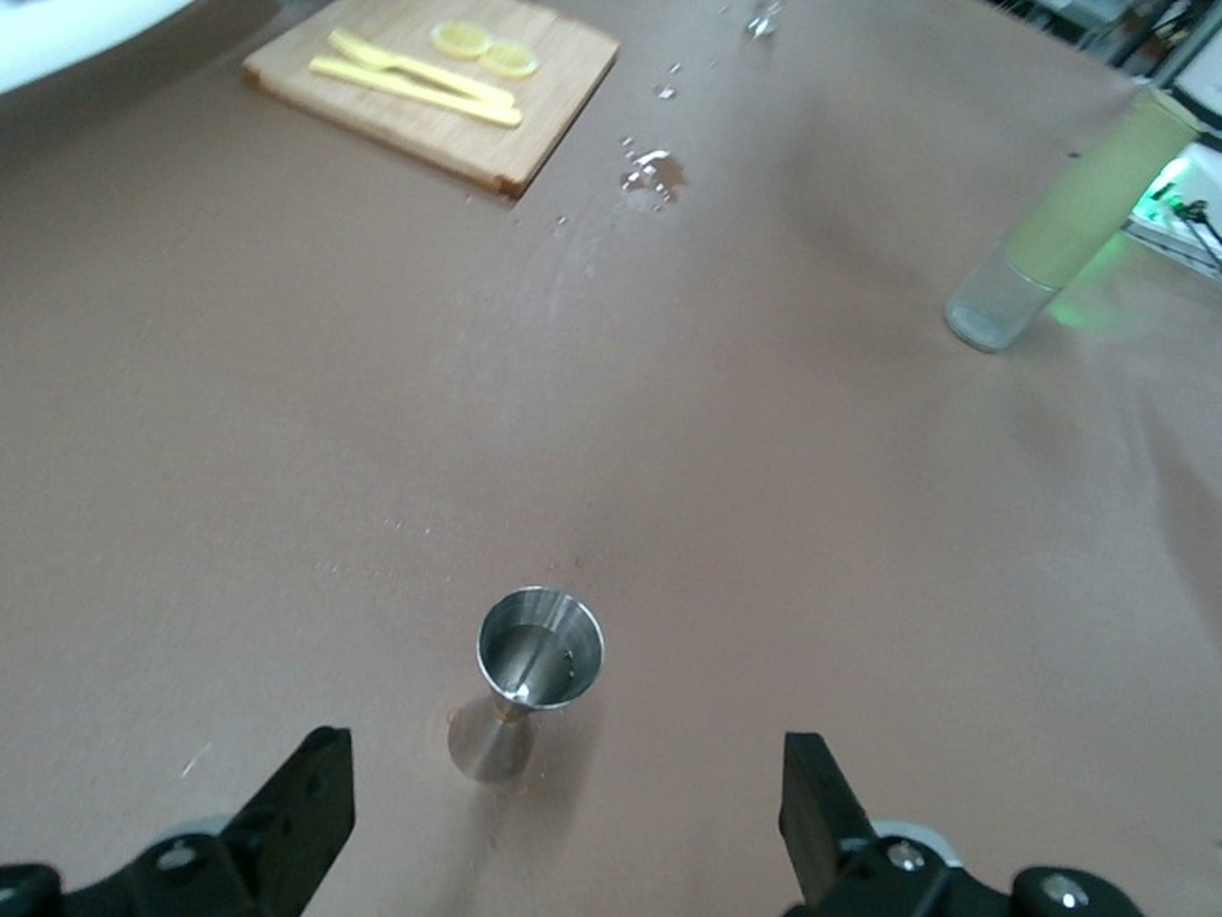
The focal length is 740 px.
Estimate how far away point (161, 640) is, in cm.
33.6
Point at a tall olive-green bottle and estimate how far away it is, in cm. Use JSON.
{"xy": [1070, 218], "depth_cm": 59.6}
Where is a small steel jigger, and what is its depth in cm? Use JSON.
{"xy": [539, 652], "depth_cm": 28.6}
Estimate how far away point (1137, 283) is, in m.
0.91
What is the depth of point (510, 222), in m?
0.59
